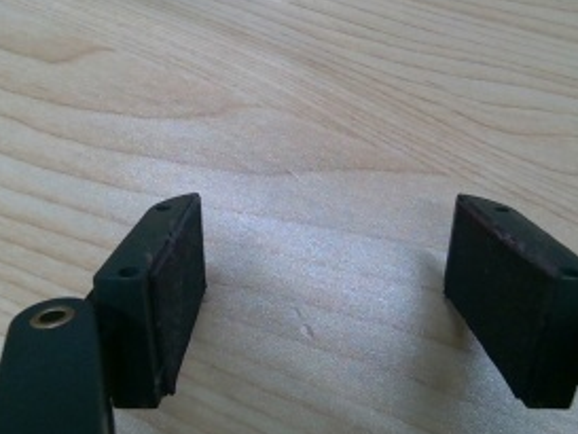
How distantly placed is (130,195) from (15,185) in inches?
1.23

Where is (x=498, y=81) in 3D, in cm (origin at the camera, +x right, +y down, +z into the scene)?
(6.5, -4.2, 14.2)

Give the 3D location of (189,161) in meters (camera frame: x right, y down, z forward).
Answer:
(-0.027, -0.015, 0.127)

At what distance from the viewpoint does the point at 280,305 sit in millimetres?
108

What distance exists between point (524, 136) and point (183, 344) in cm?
11.0

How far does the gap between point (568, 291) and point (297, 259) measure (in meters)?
0.061

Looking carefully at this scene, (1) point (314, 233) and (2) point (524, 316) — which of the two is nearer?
(2) point (524, 316)

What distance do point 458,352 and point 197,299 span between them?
59 mm

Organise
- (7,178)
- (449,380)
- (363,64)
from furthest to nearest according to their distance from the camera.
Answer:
(363,64) > (7,178) > (449,380)

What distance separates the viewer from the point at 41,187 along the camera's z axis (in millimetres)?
122

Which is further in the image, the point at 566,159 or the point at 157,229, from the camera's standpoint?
the point at 566,159

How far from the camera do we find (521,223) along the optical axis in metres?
0.082

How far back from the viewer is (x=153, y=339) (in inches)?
2.62

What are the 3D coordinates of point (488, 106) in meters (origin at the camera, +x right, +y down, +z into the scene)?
(0.060, -0.033, 0.137)

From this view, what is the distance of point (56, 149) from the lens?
128 mm

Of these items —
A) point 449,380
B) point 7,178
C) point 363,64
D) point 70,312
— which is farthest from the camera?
point 363,64

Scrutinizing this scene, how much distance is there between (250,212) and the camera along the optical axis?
0.392 ft

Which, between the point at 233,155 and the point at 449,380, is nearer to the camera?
the point at 449,380

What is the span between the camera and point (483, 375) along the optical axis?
0.100m

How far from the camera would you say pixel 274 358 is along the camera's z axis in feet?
0.334

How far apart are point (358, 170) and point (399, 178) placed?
0.011 m

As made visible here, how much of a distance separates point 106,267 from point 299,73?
9.7 centimetres

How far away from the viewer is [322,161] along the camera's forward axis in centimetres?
12.7
